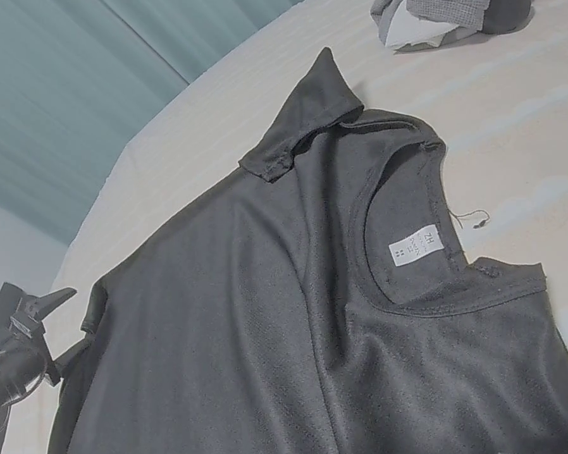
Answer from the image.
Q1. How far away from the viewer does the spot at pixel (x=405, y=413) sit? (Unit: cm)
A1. 12.8 cm

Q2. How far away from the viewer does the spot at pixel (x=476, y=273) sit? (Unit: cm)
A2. 14.1 cm

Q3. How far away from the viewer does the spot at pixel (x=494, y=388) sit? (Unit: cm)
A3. 10.9 cm

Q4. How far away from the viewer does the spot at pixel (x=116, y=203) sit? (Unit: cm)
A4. 83.7 cm

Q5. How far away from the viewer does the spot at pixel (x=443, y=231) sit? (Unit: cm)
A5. 18.2 cm

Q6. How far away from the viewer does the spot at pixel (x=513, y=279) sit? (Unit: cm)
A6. 11.9 cm

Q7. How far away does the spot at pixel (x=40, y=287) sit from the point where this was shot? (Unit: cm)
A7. 206.8 cm

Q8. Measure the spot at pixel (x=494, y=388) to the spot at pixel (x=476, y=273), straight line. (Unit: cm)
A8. 5.6 cm

